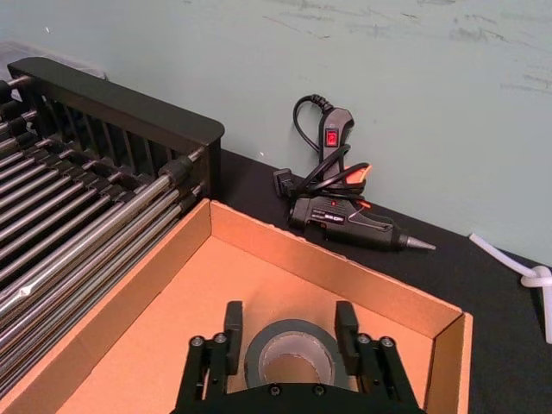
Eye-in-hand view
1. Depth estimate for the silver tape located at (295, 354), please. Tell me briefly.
22.0 cm.
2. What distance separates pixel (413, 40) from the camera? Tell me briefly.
It's about 23.6 cm away.
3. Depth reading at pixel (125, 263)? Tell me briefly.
Roughly 21.3 cm.
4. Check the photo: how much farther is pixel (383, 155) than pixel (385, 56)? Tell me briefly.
5.0 cm.
